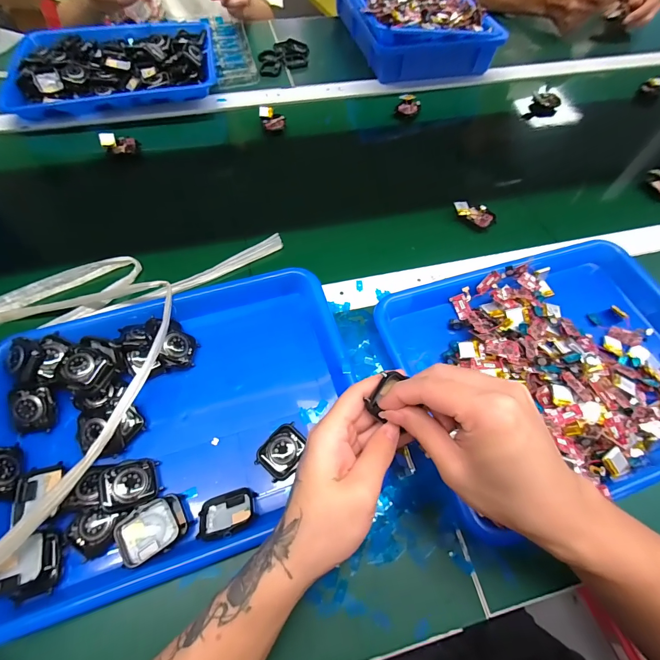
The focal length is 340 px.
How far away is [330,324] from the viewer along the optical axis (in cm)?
36.0

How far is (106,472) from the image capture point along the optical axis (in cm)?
28.5

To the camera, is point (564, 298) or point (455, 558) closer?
point (455, 558)

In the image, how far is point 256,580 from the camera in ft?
0.680

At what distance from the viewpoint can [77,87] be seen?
1.781ft

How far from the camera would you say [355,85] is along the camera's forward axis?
2.033 feet

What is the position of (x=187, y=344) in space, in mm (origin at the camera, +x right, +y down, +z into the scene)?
(-146, 15, 352)

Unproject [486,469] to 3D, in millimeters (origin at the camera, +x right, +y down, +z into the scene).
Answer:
(90, 80, 198)

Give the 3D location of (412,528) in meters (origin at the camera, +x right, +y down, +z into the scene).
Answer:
(0.073, 0.175, 0.304)

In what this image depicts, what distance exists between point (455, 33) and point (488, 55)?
84mm

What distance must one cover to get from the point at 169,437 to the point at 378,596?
227 millimetres

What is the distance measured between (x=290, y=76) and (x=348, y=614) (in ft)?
2.571

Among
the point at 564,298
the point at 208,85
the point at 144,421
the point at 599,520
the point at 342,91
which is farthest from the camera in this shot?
the point at 342,91

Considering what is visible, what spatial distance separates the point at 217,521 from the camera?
0.286 meters

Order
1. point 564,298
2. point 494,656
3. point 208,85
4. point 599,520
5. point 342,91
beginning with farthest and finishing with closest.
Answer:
point 342,91
point 208,85
point 564,298
point 494,656
point 599,520

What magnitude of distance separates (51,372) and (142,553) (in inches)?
7.30

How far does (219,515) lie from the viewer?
291mm

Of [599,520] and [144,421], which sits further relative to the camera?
[144,421]

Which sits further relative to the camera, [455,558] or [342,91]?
[342,91]

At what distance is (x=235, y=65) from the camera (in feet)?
2.112

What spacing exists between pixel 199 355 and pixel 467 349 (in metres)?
0.279

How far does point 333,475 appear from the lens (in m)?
0.218

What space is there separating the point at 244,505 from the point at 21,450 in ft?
0.683
